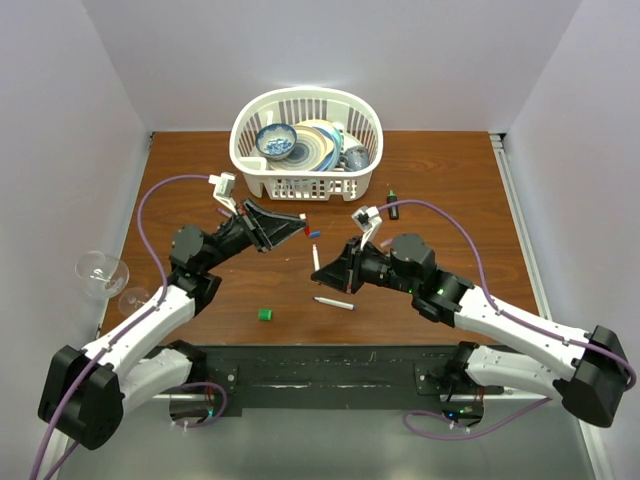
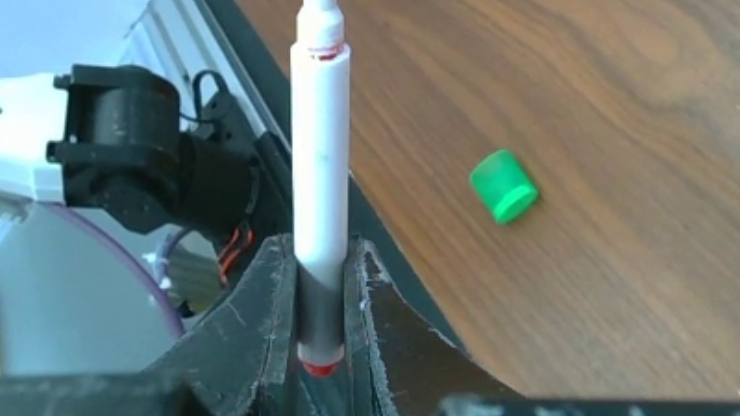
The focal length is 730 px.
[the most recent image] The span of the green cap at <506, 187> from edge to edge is 2.7 centimetres.
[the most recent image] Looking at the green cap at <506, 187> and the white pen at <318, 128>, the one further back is the green cap.
